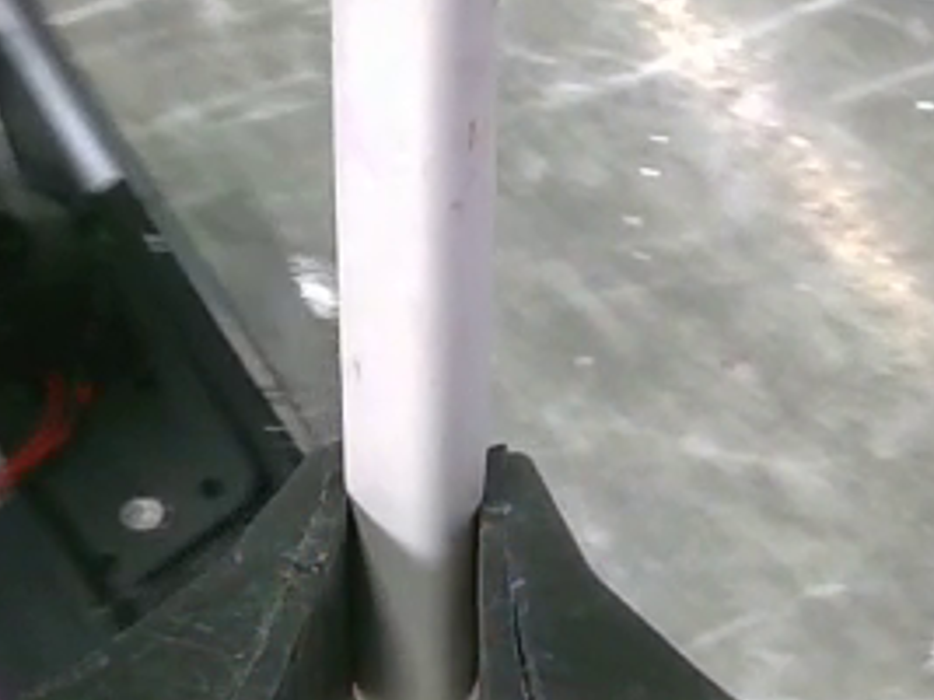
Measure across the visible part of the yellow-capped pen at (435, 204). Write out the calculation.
Actual size ≈ 1.2 cm
Opposite edges: (336, 201), (494, 207)
Apparent size = √((494 − 336)² + (207 − 201)²) = 158 px
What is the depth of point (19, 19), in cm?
47.4
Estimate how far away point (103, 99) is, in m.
0.463
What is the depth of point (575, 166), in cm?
41.9
